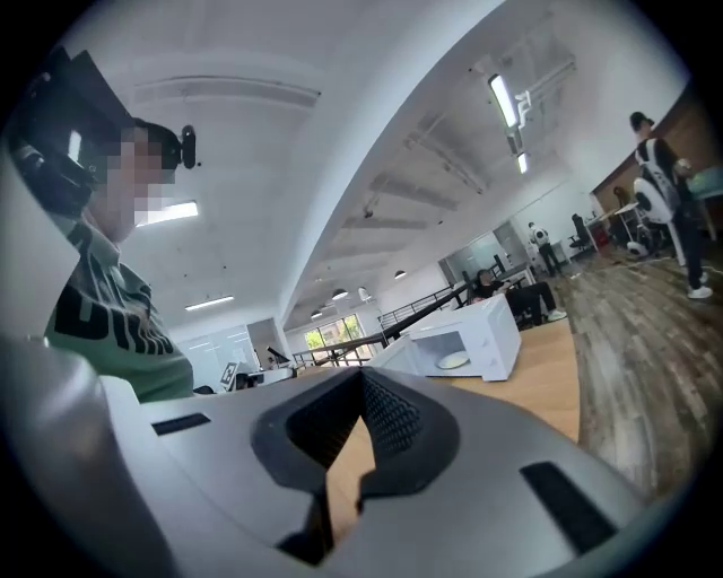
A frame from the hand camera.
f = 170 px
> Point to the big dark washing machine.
I can't tell, because I don't see any big dark washing machine.
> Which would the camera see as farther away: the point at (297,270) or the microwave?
The point at (297,270).
